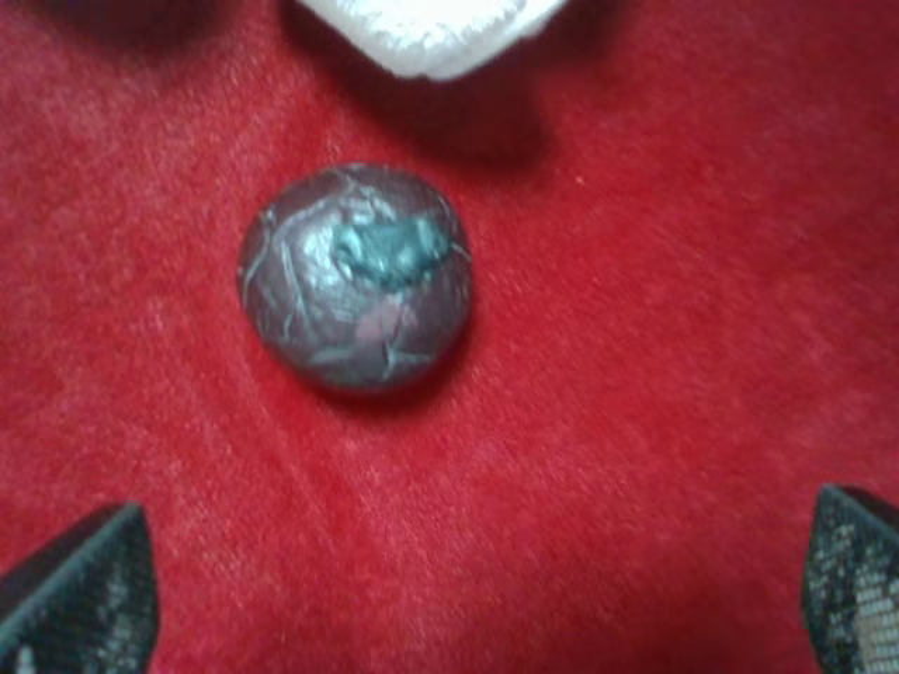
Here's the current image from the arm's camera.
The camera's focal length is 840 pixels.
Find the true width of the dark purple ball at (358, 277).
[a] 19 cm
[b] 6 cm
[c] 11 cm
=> b
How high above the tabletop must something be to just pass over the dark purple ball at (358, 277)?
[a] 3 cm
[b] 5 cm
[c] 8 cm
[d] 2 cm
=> b
